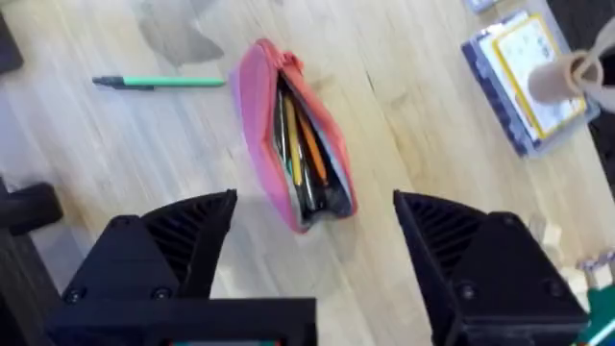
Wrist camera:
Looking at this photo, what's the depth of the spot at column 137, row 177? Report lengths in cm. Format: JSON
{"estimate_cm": 42.2}
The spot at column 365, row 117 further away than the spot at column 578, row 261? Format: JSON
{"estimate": false}
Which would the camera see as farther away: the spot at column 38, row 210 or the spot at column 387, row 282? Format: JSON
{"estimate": "spot at column 387, row 282"}
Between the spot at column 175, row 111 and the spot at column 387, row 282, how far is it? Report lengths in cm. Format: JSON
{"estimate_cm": 36.0}
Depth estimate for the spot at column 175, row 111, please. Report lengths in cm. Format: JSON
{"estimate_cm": 43.1}
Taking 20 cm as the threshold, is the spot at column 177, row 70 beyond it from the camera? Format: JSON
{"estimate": true}
